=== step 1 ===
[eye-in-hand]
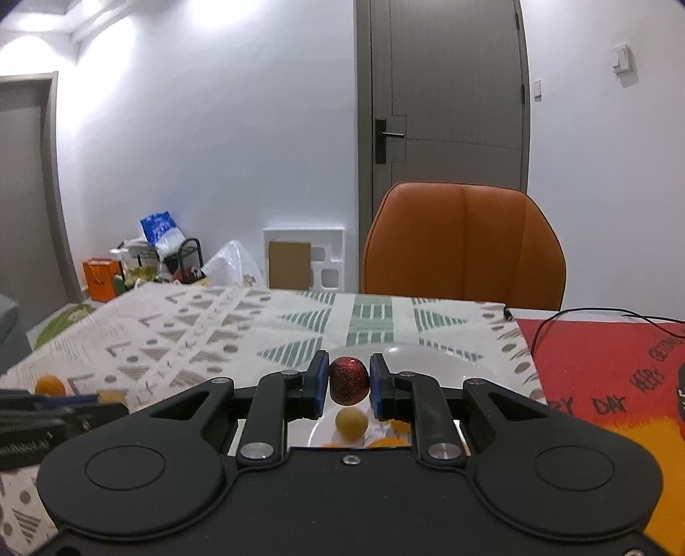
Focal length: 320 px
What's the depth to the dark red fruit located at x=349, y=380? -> Roughly 118 mm
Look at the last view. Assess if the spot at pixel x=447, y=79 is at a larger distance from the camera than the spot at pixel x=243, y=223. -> No
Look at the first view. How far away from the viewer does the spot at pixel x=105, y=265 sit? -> Roughly 1904 mm
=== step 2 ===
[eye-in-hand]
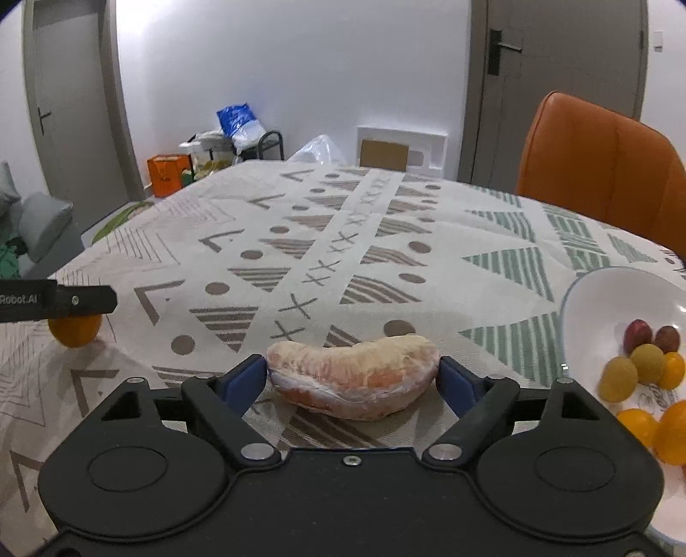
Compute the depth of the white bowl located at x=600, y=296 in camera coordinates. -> Roughly 166 mm
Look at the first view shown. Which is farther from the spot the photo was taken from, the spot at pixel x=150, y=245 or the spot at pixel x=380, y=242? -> The spot at pixel x=150, y=245
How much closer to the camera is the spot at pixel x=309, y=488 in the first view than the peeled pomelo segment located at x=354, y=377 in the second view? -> 72 mm
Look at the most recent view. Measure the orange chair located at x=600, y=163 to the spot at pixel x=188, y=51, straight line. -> Roughly 2334 mm
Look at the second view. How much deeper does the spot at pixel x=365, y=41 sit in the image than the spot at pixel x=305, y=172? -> Roughly 828 mm
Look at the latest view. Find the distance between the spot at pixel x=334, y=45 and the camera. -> Roughly 1295 mm
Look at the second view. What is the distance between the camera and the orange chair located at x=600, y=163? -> Roughly 461 mm
